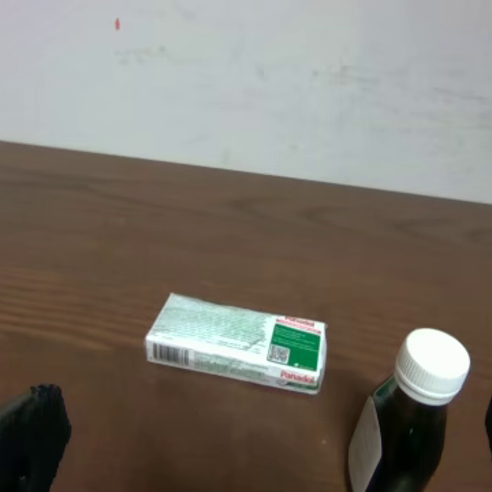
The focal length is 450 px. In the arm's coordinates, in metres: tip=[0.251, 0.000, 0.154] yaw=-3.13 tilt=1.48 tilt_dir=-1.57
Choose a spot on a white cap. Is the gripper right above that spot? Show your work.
White cap: pixel (432, 368)
Spot straight below the gripper: below the image
Gap right in the image ≈ 0.081 m
Gap up in the image ≈ 0.073 m
Image right, in the arm's axes = (cos(yaw), sin(yaw)) = (cos(-3.13), sin(-3.13)) = (-1.000, -0.012)
Image up, in the arm's axes = (-sin(yaw), cos(yaw)) = (0.012, -1.000)
Move = gap right · image right + gap up · image up = 0.081 · (-1.000, -0.012) + 0.073 · (0.012, -1.000) = (-0.080, -0.074) m
Goal = tip + move = (0.251, 0.000) + (-0.080, -0.074) = (0.171, -0.074) m
Distance to move = √((-0.080)² + (-0.074)²) = 0.109 m
Lined up (within 0.02 m)? 0.109 ≥ 0.02, so no
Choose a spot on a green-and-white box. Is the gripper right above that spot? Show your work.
Green-and-white box: pixel (241, 343)
Spot straight below the gripper: below the image
Gap right in the image ≈ 0.002 m
Gap up in the image ≈ 0.161 m
Image right, in the arm's axes = (cos(yaw), sin(yaw)) = (cos(-3.13), sin(-3.13)) = (-1.000, -0.012)
Image up, in the arm's axes = (-sin(yaw), cos(yaw)) = (0.012, -1.000)
Move = gap right · image right + gap up · image up = 0.002 · (-1.000, -0.012) + 0.161 · (0.012, -1.000) = (0.000, -0.161) m
Goal = tip + move = (0.251, 0.000) + (0.000, -0.161) = (0.251, -0.161) m
Distance to move = √(0.000² + (-0.161)²) = 0.161 m
Lined up (within 0.02 m)? 0.161 ≥ 0.02, so no
